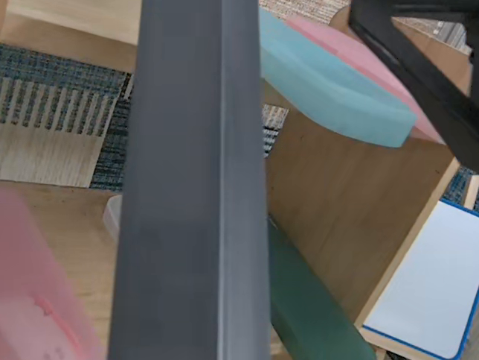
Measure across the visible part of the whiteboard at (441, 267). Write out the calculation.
Real size ≈ 20.2 cm
Edges: (409, 345), (465, 210)
Apparent size = sqrt((465 - 409)^2 + (345 - 210)^2) = 146 px
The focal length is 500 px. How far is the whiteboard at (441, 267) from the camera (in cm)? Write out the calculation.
Distance from the camera = focal length * real size / apparent size = 500 * 20.2 / 146 = 69.2 cm
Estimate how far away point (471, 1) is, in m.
0.157
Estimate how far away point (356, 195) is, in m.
0.492
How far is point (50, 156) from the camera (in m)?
0.692
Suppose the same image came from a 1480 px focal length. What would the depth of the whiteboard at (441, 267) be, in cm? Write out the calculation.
Distance from the camera = focal length * real size / apparent size = 1480 * 20.2 / 146 = 204.8 cm
